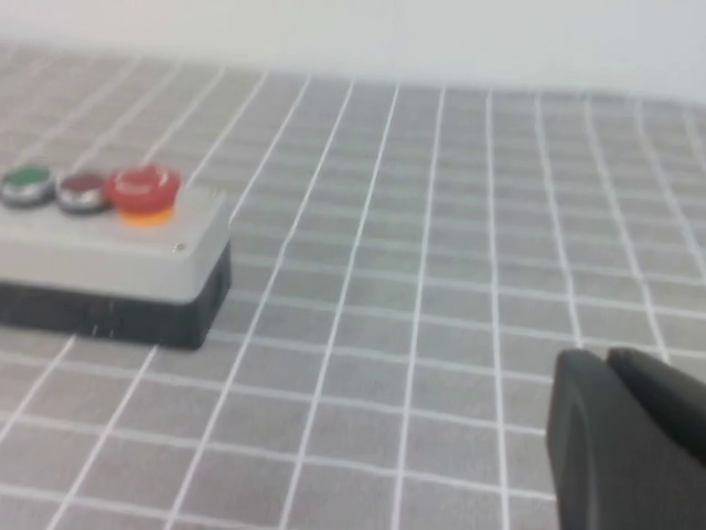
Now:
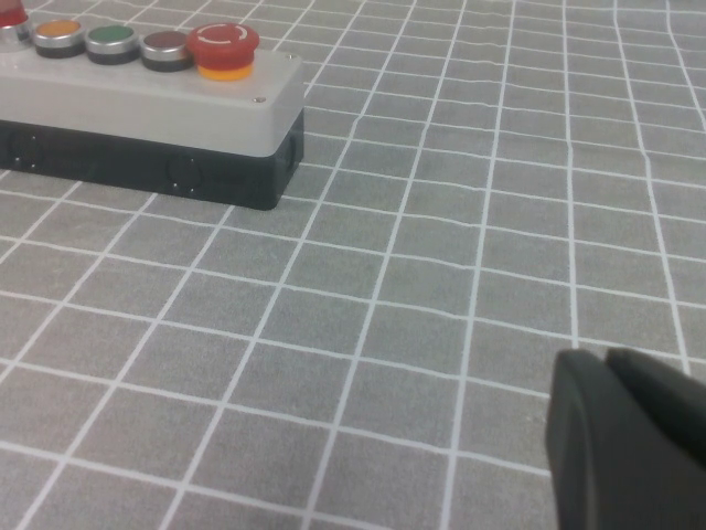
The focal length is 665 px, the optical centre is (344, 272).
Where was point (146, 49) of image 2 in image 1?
[62, 195]
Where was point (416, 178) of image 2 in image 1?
[345, 306]
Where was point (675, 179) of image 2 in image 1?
[597, 297]
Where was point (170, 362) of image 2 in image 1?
out of view
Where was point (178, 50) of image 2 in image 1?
[95, 195]
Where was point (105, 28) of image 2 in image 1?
[19, 171]
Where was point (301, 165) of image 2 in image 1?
[228, 296]
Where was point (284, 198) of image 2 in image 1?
[209, 336]
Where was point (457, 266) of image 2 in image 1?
[387, 409]
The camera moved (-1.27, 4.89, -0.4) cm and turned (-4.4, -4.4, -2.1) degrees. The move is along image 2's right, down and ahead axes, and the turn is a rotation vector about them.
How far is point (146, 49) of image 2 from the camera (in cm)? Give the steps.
Same point in image 1: (62, 195)
Lens distortion: small
Without the rotation = (62, 195) rotated by (4.4, 4.4, 2.1) degrees = (121, 136)
Parallax in y = 136 - 49 = 87 px
Pixels from centre = 136 - 272 = -136 px
Depth = (focal length · move down - pixels from centre · move ahead) / parallax = (665 · 4.89 - (-136) · (-0.4)) / 87 = (3251.85 - 54.4) / 87 = 3197.45 / 87 = 36.8 cm
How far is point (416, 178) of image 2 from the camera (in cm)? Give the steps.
Same point in image 1: (345, 306)
Lens distortion: small
Without the rotation = (345, 306) rotated by (4.4, 4.4, 2.1) degrees = (396, 256)
Parallax in y = 256 - 178 = 78 px
Pixels from centre = 256 - 272 = -16 px
Depth = (focal length · move down - pixels from centre · move ahead) / parallax = (665 · 4.89 - (-16) · (-0.4)) / 78 = (3251.85 - 6.4) / 78 = 3245.45 / 78 = 41.6 cm
